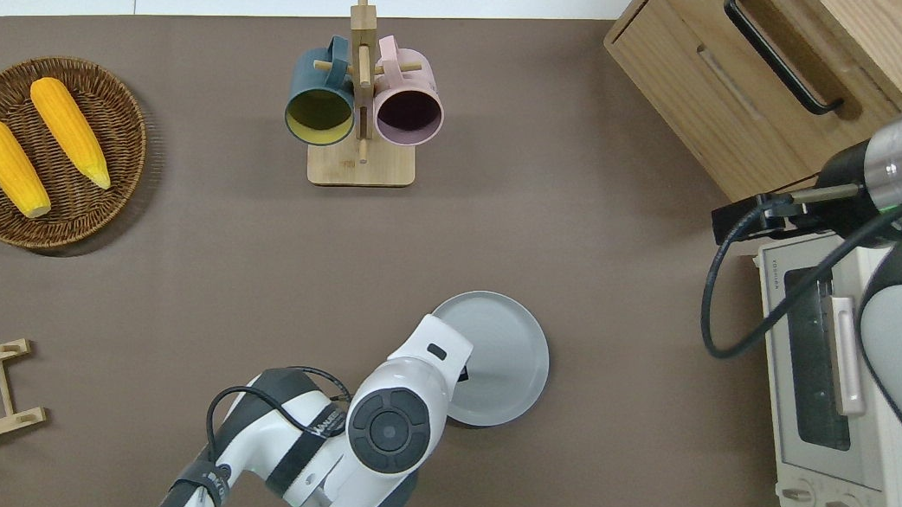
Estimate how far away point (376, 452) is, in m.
0.491
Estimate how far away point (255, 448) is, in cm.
53.1
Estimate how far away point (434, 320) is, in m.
0.650
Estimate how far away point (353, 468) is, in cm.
50.4
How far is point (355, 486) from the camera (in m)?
0.511
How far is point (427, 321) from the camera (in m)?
0.650
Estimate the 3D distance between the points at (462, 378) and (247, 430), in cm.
31.3
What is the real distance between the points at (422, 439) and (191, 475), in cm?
18.6
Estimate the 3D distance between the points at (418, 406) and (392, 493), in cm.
9.3
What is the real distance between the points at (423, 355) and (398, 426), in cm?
14.8
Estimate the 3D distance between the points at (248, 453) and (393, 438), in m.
0.131
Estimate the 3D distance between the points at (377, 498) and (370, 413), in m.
0.086
